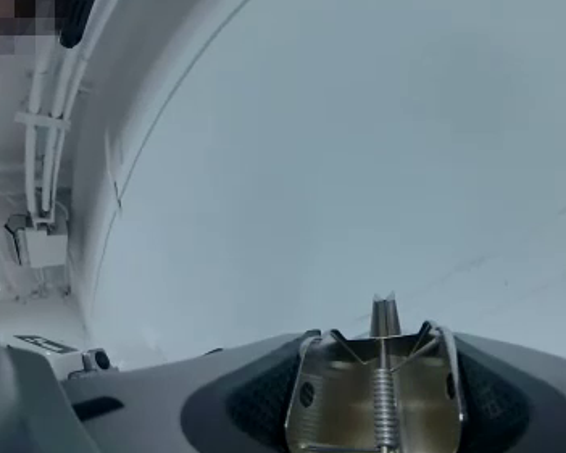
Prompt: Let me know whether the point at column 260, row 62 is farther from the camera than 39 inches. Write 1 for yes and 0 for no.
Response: 0

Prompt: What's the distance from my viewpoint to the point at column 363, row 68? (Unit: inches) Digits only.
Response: 19.2

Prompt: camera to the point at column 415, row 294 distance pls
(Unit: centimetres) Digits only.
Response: 44.1

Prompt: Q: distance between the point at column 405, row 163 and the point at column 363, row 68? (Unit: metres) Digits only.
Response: 0.261

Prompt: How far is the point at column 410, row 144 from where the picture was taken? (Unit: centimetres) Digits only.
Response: 43.0

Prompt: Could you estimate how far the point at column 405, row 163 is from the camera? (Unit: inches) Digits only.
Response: 17.3

